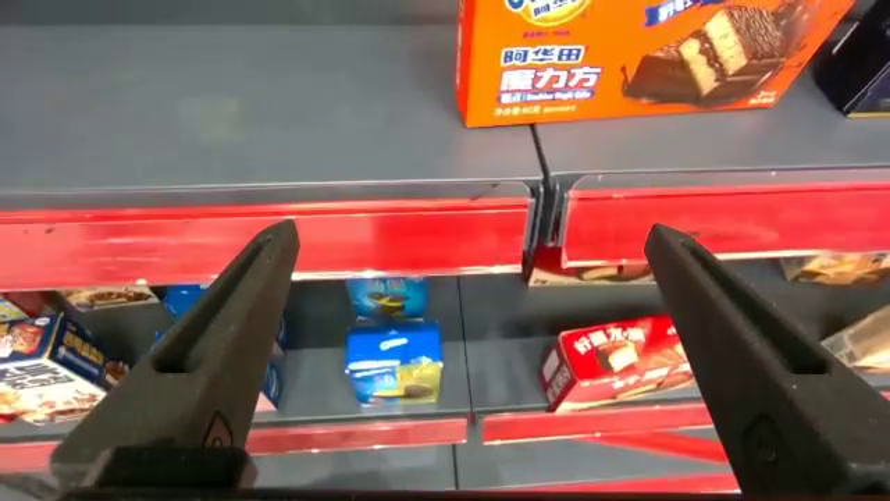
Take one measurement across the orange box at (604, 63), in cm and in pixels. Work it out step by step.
Physical size ~ 18.3 cm
Edge pixels: (458, 63), (805, 63)
Size in pixels = 805 - 458 = 347 px
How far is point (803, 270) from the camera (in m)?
0.67
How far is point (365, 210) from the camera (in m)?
0.22
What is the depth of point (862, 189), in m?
0.23
